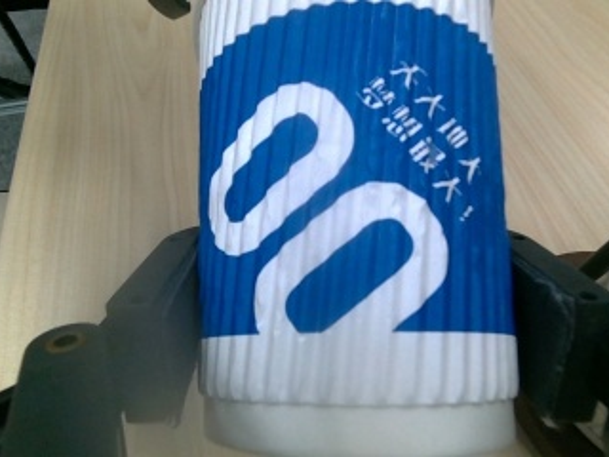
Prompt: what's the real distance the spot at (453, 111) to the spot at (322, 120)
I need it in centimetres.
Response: 2cm.

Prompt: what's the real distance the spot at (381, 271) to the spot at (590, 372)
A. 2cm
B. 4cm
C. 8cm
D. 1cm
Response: B.

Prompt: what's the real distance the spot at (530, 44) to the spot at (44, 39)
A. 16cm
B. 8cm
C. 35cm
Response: C.

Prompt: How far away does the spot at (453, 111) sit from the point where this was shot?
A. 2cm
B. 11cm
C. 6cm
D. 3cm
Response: C.

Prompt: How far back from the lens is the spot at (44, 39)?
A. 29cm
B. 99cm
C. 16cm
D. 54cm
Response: A.

